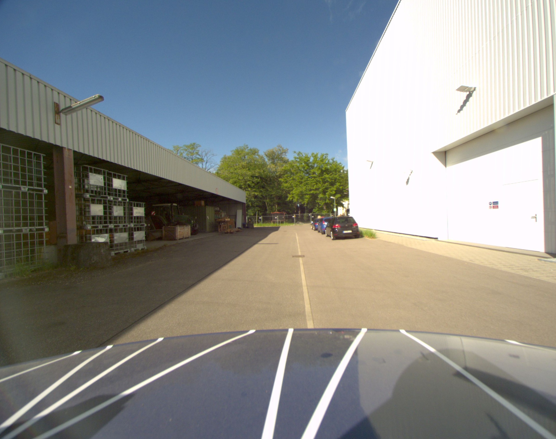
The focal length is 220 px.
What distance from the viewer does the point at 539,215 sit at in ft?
20.2

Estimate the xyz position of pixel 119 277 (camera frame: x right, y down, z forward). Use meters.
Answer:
(-4.62, 1.69, 6.68)

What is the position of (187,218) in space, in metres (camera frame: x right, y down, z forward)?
(-7.89, -0.14, 19.67)

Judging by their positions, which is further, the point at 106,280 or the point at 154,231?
the point at 154,231

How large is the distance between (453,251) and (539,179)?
3.27 m

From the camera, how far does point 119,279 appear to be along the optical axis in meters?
6.35

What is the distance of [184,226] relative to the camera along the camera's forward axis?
56.8 ft

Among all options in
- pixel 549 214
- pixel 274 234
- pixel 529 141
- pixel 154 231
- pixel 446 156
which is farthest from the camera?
pixel 274 234

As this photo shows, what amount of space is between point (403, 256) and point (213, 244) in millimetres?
10568

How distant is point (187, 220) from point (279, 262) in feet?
45.9

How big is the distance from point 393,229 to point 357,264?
30.9ft

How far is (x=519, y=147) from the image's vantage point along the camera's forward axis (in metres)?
6.68

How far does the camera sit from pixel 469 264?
234 inches

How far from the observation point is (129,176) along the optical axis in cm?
1789

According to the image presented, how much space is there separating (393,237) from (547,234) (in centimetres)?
754

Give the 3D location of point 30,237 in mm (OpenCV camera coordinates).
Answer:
(-7366, 541, 6990)

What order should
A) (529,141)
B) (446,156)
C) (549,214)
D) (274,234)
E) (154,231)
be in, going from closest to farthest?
(549,214) < (529,141) < (446,156) < (154,231) < (274,234)

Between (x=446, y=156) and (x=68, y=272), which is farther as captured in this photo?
(x=446, y=156)

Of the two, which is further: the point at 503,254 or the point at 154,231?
the point at 154,231

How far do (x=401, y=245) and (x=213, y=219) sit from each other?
2030cm

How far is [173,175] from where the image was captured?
13.7 metres

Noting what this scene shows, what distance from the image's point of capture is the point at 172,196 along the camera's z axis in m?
29.6

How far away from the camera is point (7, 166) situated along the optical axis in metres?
6.12
